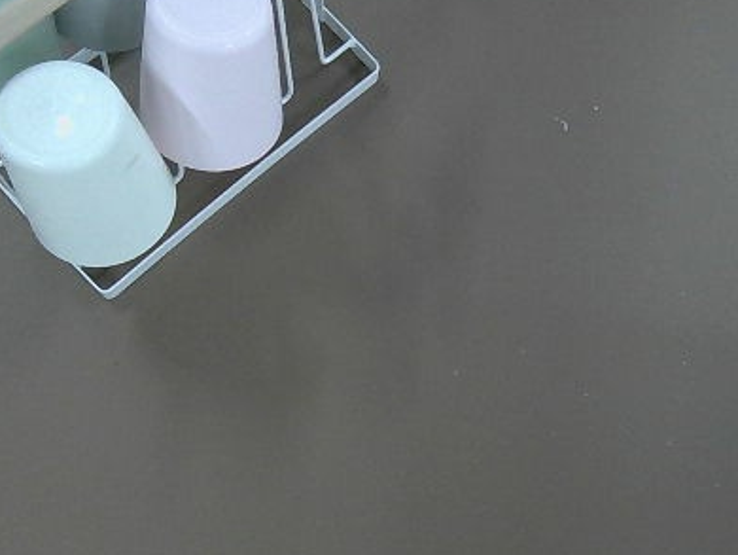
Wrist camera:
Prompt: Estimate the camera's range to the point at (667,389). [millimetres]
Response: 550 millimetres

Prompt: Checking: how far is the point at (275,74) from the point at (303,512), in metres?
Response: 0.247 metres

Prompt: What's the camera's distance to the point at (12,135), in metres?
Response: 0.395 metres

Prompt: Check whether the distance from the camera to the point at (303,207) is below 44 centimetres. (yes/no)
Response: no

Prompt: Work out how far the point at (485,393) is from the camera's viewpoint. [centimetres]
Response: 54.1 centimetres

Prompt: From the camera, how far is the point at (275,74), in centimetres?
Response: 46.4 centimetres

